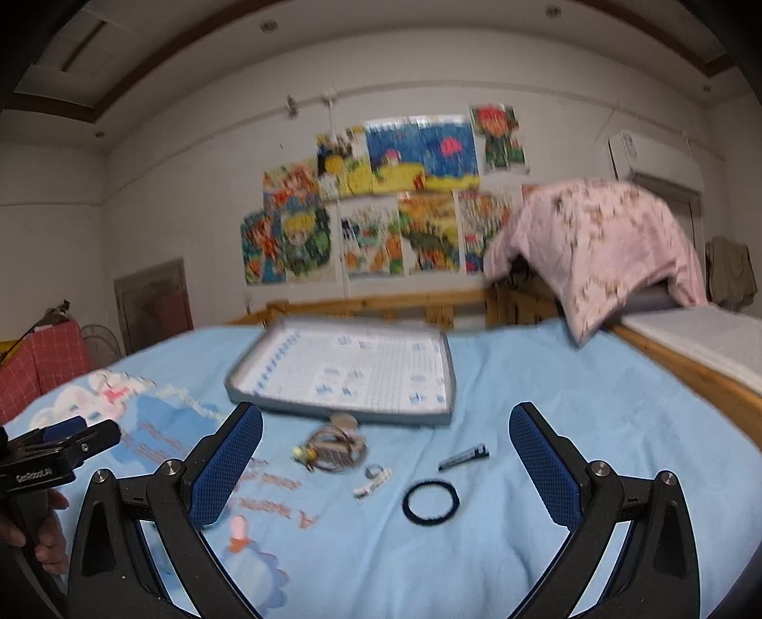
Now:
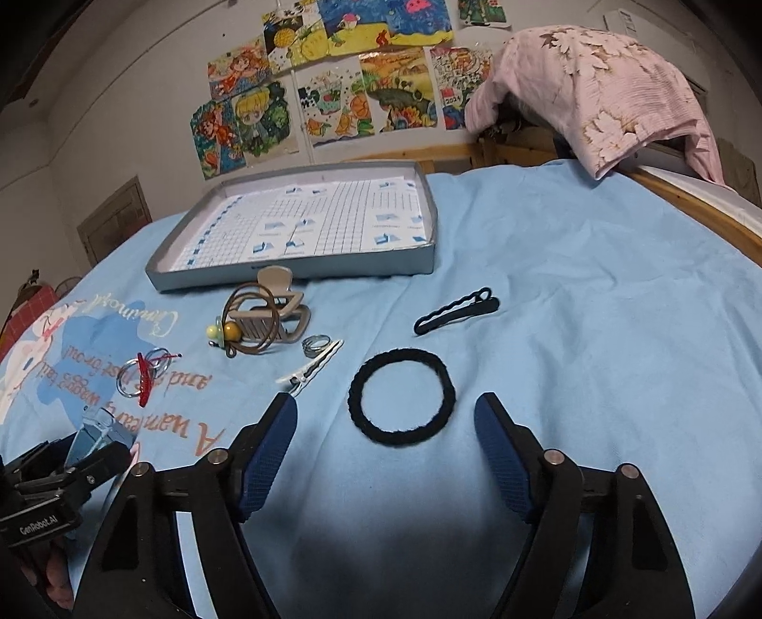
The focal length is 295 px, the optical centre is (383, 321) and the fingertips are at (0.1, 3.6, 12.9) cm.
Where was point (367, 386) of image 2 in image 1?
[411, 497]
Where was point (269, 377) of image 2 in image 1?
[344, 488]
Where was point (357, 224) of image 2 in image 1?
[396, 381]
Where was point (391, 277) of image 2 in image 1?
[420, 426]
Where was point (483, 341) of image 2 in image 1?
[477, 476]
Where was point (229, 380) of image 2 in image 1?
[314, 486]
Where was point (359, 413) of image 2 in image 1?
[407, 509]
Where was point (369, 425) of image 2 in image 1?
[412, 515]
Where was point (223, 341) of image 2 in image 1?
[305, 460]
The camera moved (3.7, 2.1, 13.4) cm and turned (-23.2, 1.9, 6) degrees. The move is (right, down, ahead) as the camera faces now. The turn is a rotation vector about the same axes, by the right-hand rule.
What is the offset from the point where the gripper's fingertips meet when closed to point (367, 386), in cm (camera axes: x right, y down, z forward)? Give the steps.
Same point in image 1: (411, 497)
Lens distortion: too large to triangulate
Estimated depth: about 15.8 cm
Right of the camera = (x - centre x) * depth / focal length = (367 - 383) * 15.8 / 295 = -0.9 cm
Down from the camera = (y - centre y) * depth / focal length = (386 - 321) * 15.8 / 295 = 3.5 cm
Offset = (right, down, depth) - fingertips = (-0.9, 3.5, 15.8) - (0.1, 3.6, 12.9) = (-1.0, -0.1, 2.9) cm
Between the fingers? no
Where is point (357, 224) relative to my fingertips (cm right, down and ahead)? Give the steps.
Same point in image 1: (396, 381)
Lens distortion: too large to triangulate
Estimated depth: about 34.1 cm
Right of the camera: about -3.1 cm
Down from the camera: about -11.8 cm
Offset = (right, down, depth) - fingertips = (-3.1, -11.8, 34.1) - (0.1, 3.6, 12.9) = (-3.2, -15.4, 21.2) cm
Between the fingers? no
